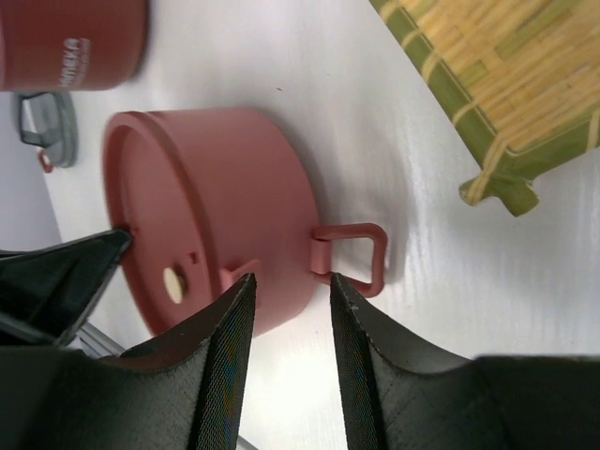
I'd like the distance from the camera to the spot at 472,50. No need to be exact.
0.13 m
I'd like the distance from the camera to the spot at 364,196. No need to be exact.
0.19 m
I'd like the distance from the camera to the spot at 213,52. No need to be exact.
0.24 m
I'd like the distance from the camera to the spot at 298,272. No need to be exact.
0.19 m
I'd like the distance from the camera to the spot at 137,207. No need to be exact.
0.23 m
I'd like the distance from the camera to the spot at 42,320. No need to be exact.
0.24 m
